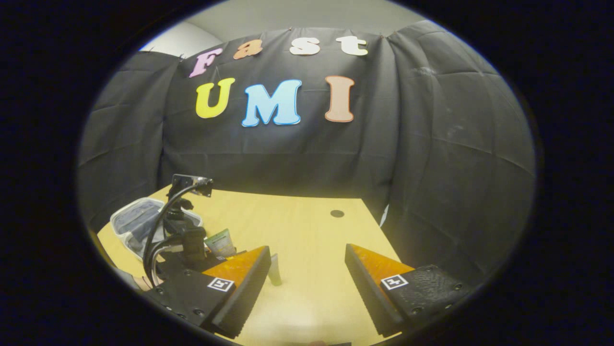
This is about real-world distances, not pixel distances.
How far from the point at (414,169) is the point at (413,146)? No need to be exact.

13cm

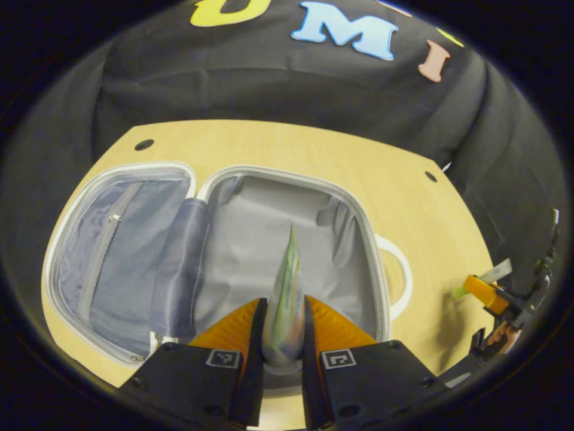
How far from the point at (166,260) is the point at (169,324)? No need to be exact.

7cm

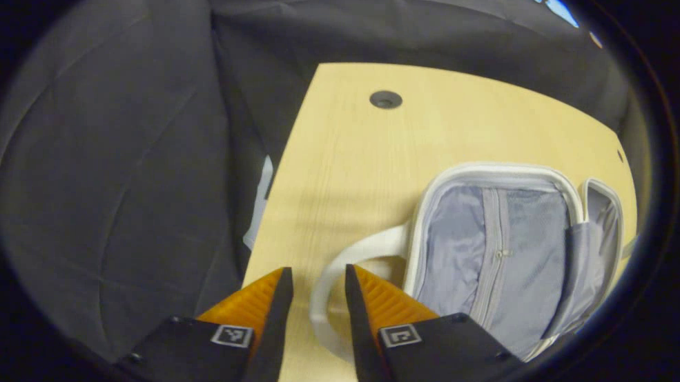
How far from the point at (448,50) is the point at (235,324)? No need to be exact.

80cm

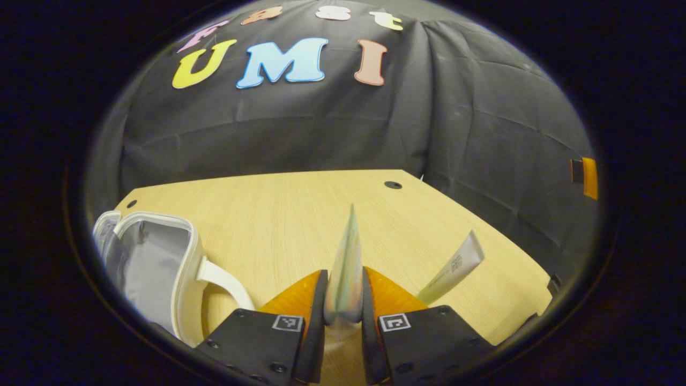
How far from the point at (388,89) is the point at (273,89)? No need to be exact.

54cm

